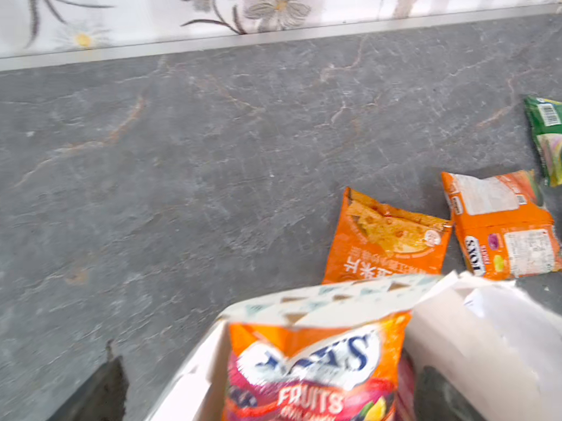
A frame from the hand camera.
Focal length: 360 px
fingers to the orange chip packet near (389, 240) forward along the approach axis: 28.3cm.
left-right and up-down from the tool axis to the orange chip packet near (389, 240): 14.4cm to the right / 16.5cm down.
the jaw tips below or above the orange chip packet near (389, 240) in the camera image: Below.
